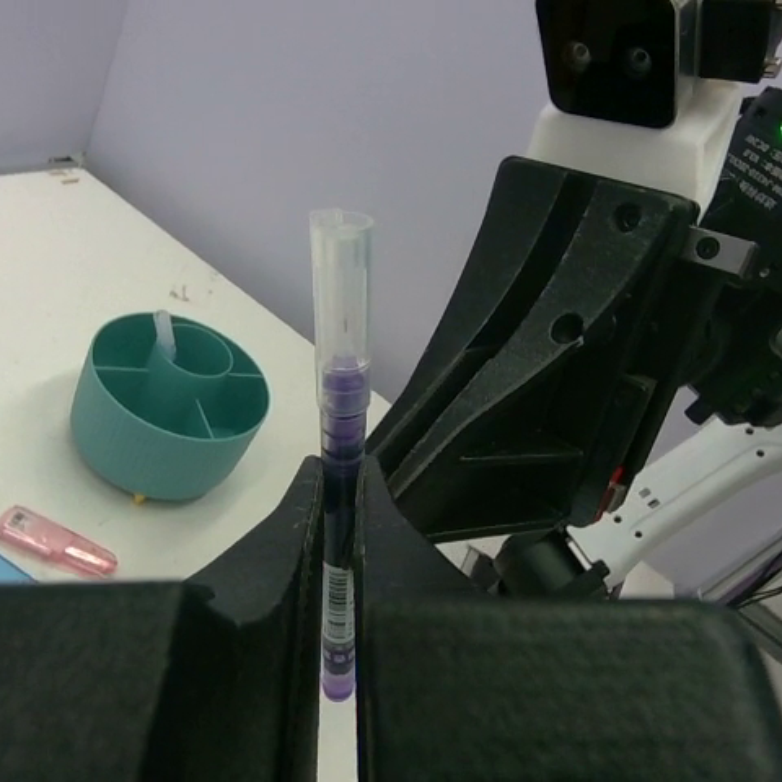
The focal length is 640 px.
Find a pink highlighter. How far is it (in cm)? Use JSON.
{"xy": [23, 528], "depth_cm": 43.8}
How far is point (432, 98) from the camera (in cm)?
71.3
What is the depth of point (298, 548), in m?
0.097
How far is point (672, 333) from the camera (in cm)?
18.4
